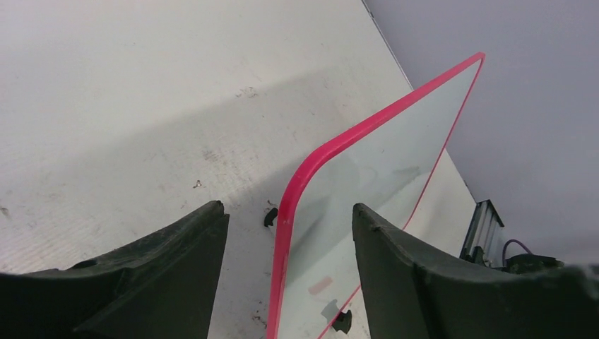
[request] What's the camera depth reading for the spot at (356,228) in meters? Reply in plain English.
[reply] 0.137 metres.
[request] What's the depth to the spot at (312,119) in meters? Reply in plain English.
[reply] I'd say 0.490 metres.
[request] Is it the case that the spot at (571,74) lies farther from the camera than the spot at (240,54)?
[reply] yes
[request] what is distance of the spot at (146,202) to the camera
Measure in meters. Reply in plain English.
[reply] 0.292 metres, roughly.
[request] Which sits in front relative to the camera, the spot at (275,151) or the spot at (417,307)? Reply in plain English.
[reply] The spot at (417,307), it seems.
